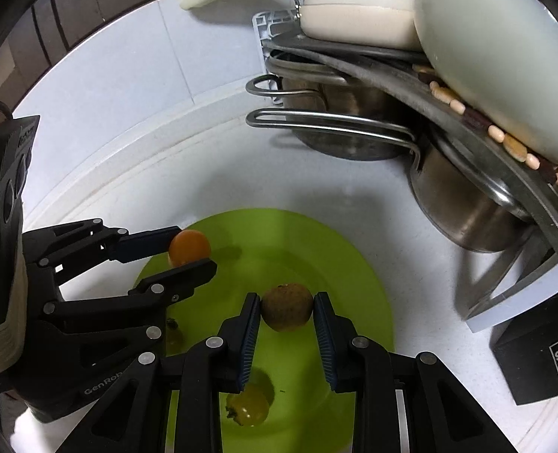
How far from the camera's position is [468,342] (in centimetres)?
12.3

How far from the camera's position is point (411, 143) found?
0.555 ft

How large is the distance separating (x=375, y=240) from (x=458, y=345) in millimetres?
121

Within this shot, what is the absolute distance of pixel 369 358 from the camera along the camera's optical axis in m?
0.06

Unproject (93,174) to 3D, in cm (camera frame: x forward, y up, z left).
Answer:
(30.0, 9.4, 32.7)

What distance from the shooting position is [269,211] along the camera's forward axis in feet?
0.66

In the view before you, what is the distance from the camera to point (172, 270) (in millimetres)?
118

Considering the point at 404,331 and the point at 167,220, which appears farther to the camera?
the point at 167,220

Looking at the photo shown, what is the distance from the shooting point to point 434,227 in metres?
0.19

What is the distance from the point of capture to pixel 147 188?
290 millimetres

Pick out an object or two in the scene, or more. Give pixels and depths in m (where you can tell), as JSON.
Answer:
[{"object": "orange", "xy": [190, 248], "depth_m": 0.146}, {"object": "brown kiwi", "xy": [287, 307], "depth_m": 0.110}, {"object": "black box", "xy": [541, 349]}]

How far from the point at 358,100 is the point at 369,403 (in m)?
0.22

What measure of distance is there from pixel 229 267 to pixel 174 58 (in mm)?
308

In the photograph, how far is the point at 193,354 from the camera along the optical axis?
2.64 inches

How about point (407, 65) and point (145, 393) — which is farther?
point (407, 65)

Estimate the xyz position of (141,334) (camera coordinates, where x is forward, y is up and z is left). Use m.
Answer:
(0.076, -0.044, 0.058)

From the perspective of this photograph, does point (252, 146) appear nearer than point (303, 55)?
No

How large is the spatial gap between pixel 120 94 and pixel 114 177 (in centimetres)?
14.7
